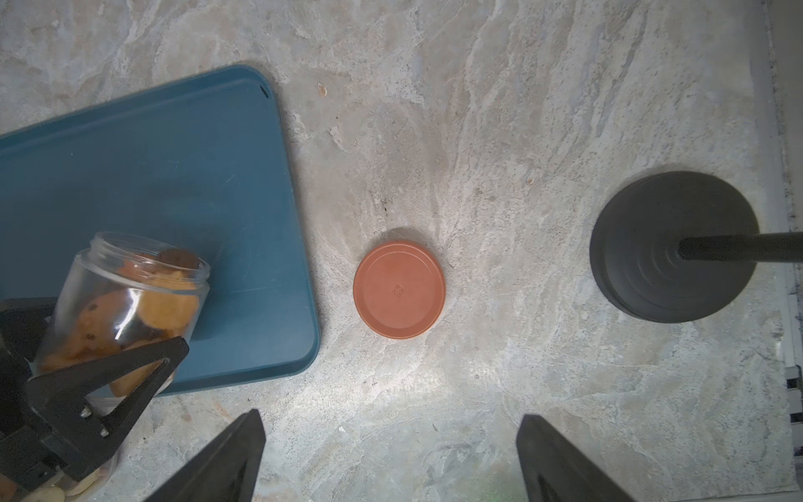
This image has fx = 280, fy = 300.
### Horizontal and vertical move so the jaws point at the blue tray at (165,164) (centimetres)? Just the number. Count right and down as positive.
-22.2, -4.8

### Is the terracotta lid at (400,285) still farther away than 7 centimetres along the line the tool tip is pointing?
Yes.

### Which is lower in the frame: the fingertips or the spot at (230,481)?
The spot at (230,481).

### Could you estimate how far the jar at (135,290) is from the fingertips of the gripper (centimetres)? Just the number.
21.5

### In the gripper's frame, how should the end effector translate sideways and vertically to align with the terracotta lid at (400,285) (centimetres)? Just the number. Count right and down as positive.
0.8, 3.6

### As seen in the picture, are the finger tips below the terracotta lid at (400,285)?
Yes.

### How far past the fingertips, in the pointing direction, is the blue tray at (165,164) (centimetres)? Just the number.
22.6

